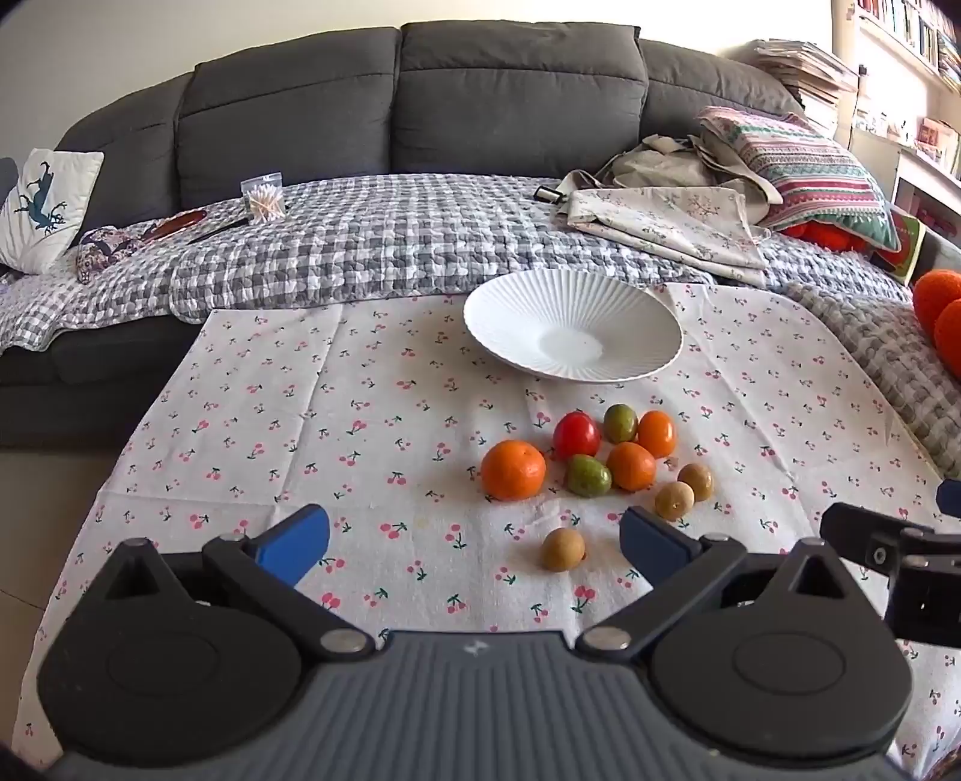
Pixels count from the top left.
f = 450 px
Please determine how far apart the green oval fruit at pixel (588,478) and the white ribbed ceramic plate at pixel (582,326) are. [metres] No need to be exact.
0.22 m

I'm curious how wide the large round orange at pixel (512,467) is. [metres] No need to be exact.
That'd be about 0.04 m.

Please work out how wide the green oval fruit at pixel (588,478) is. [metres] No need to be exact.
0.03 m or so.

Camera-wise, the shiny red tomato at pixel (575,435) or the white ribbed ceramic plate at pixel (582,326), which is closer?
That would be the shiny red tomato.

